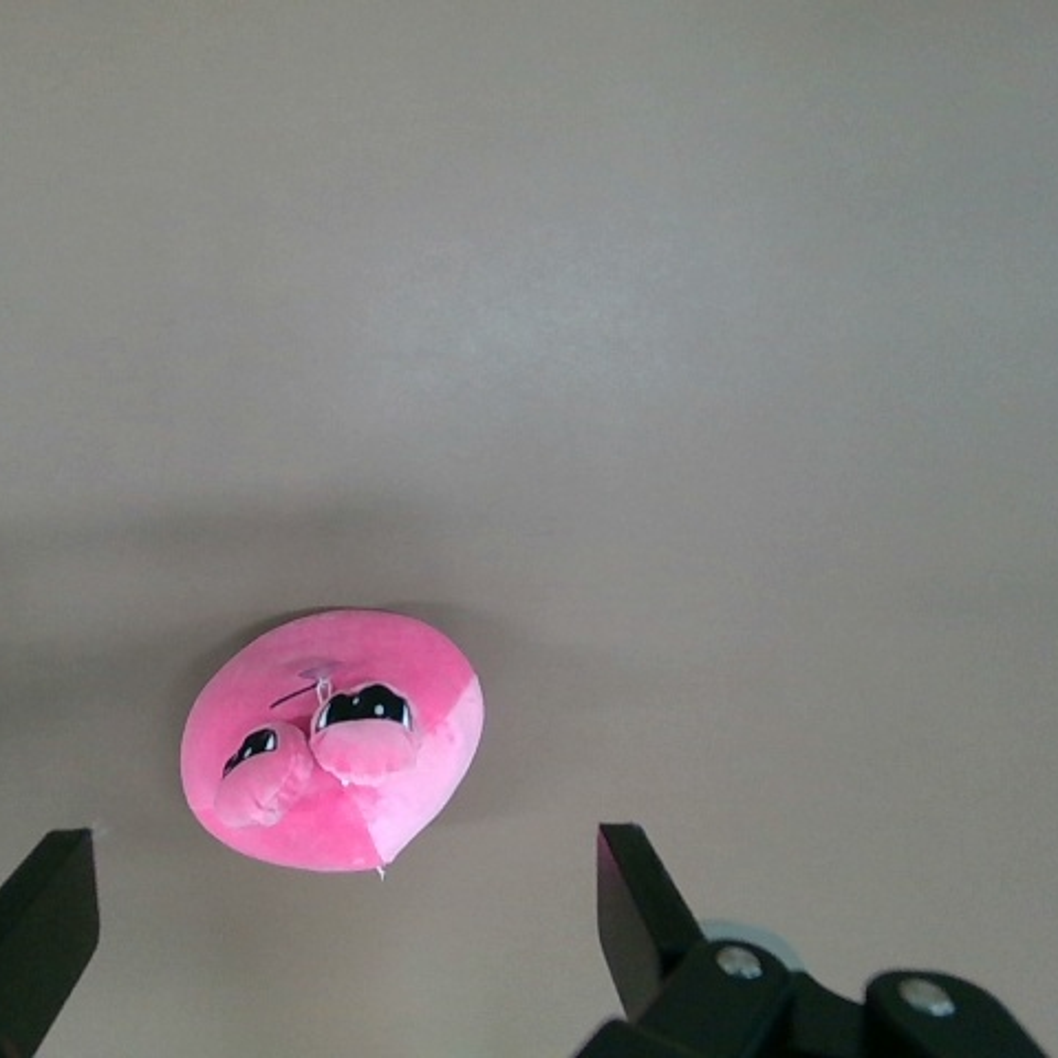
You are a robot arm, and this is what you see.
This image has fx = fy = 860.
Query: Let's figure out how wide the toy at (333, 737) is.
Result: around 177 mm
